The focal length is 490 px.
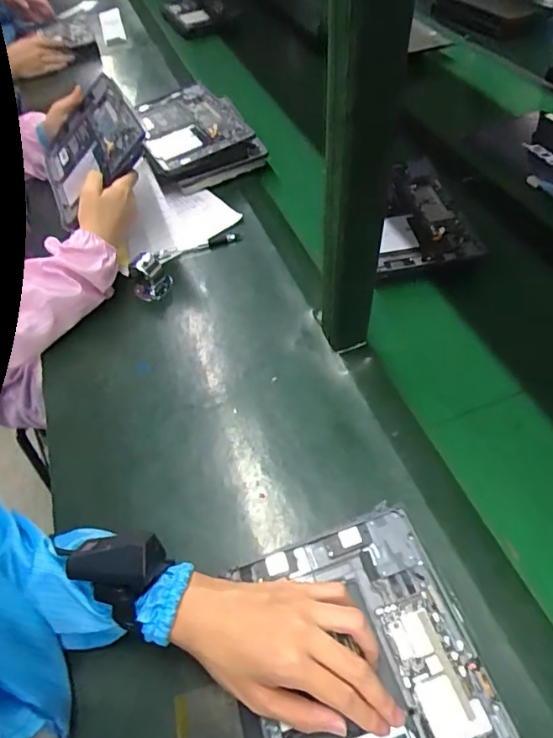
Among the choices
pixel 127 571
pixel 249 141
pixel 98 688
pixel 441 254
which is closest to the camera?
pixel 127 571

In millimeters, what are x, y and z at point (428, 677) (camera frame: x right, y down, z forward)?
(112, 228, 362)

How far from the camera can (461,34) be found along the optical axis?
4.045 ft

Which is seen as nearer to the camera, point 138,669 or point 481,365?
point 138,669

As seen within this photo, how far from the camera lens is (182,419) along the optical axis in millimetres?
552

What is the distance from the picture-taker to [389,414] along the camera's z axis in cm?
54.3

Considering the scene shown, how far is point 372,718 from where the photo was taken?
0.336 meters

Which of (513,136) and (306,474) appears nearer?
(306,474)

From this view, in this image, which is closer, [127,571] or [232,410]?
[127,571]

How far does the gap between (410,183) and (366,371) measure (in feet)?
1.261

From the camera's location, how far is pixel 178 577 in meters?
0.389

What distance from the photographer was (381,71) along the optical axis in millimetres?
1141

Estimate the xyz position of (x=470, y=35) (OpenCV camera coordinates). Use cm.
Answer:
(48.1, -82.8, 121.6)

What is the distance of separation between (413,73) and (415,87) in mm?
32

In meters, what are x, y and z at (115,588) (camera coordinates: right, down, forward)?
(-0.121, 0.166, 0.369)

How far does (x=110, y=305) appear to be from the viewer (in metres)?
0.720

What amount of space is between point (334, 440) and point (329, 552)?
140 mm

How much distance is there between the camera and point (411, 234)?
708 millimetres

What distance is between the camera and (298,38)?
1.500 metres

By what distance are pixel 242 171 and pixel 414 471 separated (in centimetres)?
64.4

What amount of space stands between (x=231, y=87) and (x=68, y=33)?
2.741 feet

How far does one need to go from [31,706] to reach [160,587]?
112 mm

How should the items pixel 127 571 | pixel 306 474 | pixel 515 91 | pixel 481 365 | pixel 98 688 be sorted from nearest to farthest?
pixel 127 571 → pixel 98 688 → pixel 306 474 → pixel 481 365 → pixel 515 91
